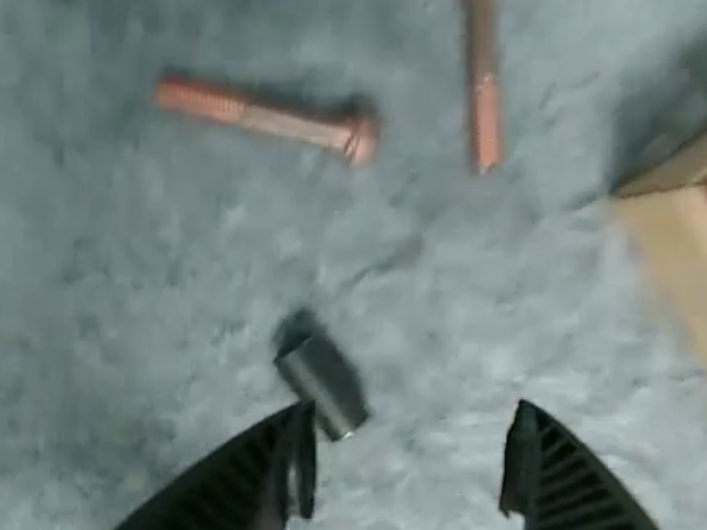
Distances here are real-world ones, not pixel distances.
### Any idea how far the spot at (521, 199) is from the spot at (276, 218)?
8.5cm.

### quick q: the spot at (19, 105) under 40cm from the cam? (Y/N)
Y.

### What distance separates the spot at (156, 288) from the camera?
24.1cm.

### If I drew a straight line from the spot at (19, 105) to the spot at (427, 280), how long would it be?
14.6cm.

### Estimate the distance from the camera to the spot at (427, 280).
24.7cm.

